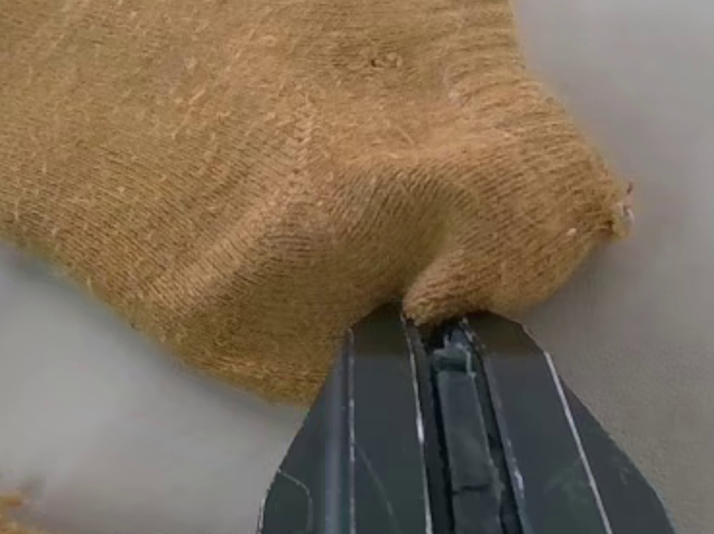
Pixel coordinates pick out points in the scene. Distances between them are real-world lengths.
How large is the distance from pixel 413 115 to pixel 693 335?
4.6cm

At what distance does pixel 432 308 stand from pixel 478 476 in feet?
0.084

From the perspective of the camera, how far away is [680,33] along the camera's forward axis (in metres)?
0.122

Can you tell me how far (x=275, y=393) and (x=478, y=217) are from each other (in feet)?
0.108

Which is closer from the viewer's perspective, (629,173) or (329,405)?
(329,405)

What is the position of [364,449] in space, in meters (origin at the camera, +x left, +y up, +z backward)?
(-0.001, -0.015, -0.065)

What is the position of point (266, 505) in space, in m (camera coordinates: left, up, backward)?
(0.007, -0.019, -0.062)

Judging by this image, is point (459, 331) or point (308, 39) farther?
point (308, 39)

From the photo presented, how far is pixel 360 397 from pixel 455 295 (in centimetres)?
2.0

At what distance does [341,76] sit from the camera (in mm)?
108

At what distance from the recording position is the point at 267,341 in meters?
0.094

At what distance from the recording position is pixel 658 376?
0.313 feet

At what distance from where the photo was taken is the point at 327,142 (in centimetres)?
9.9

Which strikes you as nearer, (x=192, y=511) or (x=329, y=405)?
(x=329, y=405)

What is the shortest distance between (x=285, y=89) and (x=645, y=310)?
57mm

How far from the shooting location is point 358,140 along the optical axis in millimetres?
98

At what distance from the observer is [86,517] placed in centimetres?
9.7

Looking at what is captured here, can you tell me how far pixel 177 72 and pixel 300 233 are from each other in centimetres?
4.2

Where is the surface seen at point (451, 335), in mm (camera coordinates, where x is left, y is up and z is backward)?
(-11, -8, -87)

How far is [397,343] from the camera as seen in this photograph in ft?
0.275

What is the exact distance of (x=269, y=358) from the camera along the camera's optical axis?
0.095 meters
